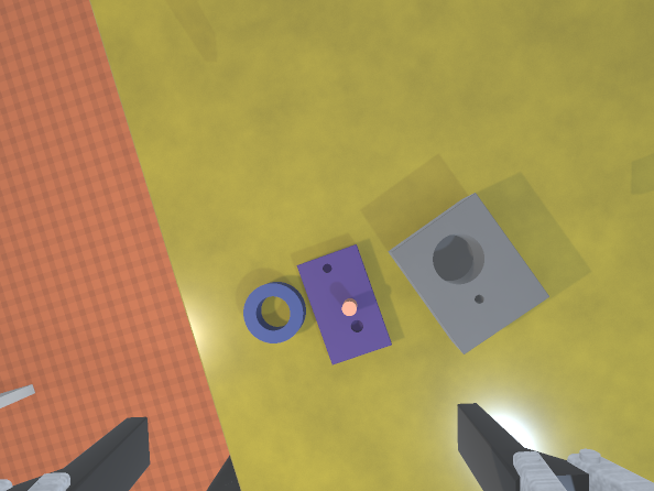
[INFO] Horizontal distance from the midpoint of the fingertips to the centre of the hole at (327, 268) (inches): 1.9
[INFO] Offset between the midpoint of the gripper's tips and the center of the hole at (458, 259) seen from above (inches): 4.4
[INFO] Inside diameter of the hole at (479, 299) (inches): 0.3
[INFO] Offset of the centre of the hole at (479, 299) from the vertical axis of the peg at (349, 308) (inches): 4.3
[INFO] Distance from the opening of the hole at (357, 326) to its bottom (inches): 0.4
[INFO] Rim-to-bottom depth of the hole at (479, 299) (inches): 0.5
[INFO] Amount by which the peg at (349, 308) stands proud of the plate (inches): 0.9
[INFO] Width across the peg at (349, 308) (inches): 0.5
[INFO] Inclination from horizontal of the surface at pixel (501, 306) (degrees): 0
